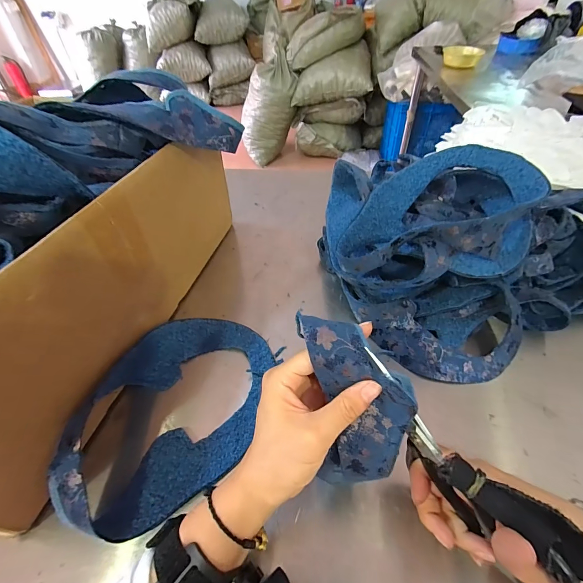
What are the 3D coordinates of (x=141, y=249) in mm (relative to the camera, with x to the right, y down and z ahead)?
(-168, -48, 357)

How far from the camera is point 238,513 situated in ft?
0.691

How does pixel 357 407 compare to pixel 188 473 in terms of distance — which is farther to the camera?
pixel 188 473

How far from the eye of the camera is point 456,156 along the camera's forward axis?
420 millimetres

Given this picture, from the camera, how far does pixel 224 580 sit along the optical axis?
0.684 ft

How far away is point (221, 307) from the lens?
0.473m

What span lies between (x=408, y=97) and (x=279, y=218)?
203.3 centimetres

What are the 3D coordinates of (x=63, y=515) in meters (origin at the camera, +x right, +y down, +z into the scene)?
(-0.191, 0.187, 0.266)

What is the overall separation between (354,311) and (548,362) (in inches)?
9.85

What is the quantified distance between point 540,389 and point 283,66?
2777 mm

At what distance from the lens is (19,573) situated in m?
0.267

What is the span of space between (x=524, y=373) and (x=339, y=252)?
10.62 inches

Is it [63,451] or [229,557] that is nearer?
[229,557]

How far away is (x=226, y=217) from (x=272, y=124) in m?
2.411

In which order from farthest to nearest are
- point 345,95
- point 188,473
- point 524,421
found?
point 345,95, point 524,421, point 188,473

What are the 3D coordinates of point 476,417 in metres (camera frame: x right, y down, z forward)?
(0.203, 0.138, 0.348)

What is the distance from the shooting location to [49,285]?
0.851ft

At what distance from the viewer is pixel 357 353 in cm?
22.0

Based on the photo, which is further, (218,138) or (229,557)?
(218,138)

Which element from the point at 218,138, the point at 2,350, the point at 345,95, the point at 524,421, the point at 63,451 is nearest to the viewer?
the point at 2,350

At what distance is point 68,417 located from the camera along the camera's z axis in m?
0.300

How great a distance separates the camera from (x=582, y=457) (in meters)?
0.318

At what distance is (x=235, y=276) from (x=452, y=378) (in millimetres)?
342
